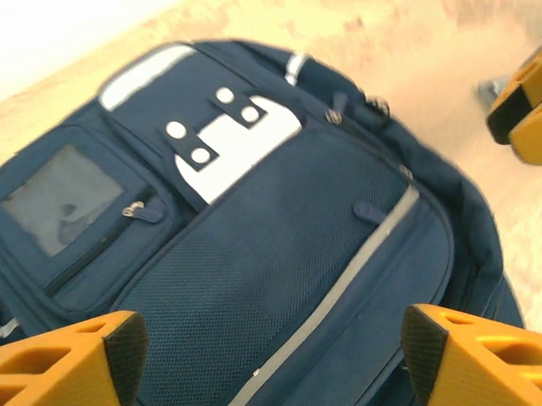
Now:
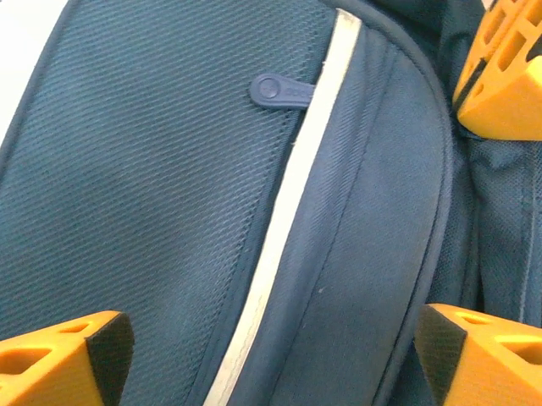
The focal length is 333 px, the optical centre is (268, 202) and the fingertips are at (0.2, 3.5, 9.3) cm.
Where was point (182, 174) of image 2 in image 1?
[301, 239]
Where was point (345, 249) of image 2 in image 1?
[379, 301]
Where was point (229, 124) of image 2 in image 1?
[336, 220]
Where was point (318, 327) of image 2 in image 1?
[352, 336]
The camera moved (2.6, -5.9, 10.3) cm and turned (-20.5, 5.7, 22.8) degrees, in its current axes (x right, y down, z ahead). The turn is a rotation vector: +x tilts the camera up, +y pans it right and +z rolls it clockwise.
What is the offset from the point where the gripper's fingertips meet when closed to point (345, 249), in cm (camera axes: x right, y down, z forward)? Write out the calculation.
In image 1: (379, 301)
Lens distortion: small
Without the rotation = (379, 301) rotated by (20.5, -5.7, -22.8) degrees = (347, 139)
Shift in y = 139 − 249 = -110 px
Pixels from centre = 139 − 202 = -63 px
Depth = (focal length × move down − pixels from centre × move ahead) ÷ shift = (333 × (-5.9) − (-63) × 10.3) ÷ (-110) = (-1964.7 − (-648.9)) ÷ (-110) = -1315.8 ÷ (-110) = 12.0 cm
Right of the camera = (x − centre x) × depth ÷ focal length = (345 − 268) × 12.0 ÷ 333 = 2.8 cm
Down from the camera = (y − centre y) × depth ÷ focal length = (249 − 202) × 12.0 ÷ 333 = 1.7 cm
Offset = (right, down, depth) − fingertips = (2.8, 1.7, 12.0) − (0.2, 3.5, 9.3) = (2.6, -1.8, 2.7) cm
Would the fingertips close on that exact spot? no
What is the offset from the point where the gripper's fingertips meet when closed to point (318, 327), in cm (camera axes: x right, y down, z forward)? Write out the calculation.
In image 1: (352, 336)
Lens distortion: small
Without the rotation = (352, 336) rotated by (20.5, -5.7, -22.8) degrees = (333, 179)
Shift in y = 179 − 327 = -148 px
Pixels from centre = 179 − 202 = -23 px
Depth = (focal length × move down − pixels from centre × move ahead) ÷ shift = (333 × (-5.9) − (-23) × 10.3) ÷ (-148) = (-1964.7 − (-236.9)) ÷ (-148) = -1727.8 ÷ (-148) = 11.7 cm
Right of the camera = (x − centre x) × depth ÷ focal length = (318 − 268) × 11.7 ÷ 333 = 1.8 cm
Down from the camera = (y − centre y) × depth ÷ focal length = (327 − 202) × 11.7 ÷ 333 = 4.4 cm
Offset = (right, down, depth) − fingertips = (1.8, 4.4, 11.7) − (0.2, 3.5, 9.3) = (1.6, 0.9, 2.4) cm
Would the fingertips close on that exact spot? no
